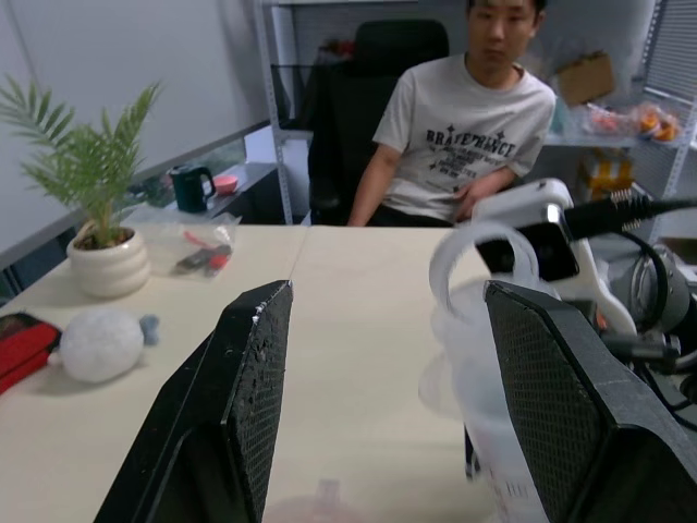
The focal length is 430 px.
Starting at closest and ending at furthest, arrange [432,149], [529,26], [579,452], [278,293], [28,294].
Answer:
[579,452] < [278,293] < [28,294] < [529,26] < [432,149]

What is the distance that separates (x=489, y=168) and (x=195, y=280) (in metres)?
0.869

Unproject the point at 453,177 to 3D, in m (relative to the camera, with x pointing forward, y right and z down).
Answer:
(1.186, 0.291, -0.237)

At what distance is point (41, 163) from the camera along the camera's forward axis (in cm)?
48.6

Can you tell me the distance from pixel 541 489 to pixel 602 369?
0.026m

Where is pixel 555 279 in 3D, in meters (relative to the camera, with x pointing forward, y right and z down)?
(0.210, 0.102, 0.008)

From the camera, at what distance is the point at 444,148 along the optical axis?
3.789 ft

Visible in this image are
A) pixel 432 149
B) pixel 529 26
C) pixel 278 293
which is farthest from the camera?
pixel 432 149

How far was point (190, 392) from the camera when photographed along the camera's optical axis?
64 mm

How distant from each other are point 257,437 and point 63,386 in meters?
0.473

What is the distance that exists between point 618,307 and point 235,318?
0.663ft

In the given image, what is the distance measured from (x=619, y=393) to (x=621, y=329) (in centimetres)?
17.6

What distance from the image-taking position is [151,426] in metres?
0.060

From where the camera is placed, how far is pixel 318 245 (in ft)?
2.377

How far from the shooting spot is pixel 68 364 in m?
0.420

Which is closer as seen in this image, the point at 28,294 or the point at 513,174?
the point at 28,294

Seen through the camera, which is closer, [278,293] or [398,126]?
[278,293]

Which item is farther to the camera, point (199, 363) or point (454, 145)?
point (454, 145)

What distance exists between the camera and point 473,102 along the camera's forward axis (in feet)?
3.594

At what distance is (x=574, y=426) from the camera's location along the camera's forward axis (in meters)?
0.065

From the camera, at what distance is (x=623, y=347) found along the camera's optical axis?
0.598 feet

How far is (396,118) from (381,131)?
0.058 meters

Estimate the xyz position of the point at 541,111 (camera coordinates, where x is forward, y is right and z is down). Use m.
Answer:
(1.116, 0.506, -0.396)
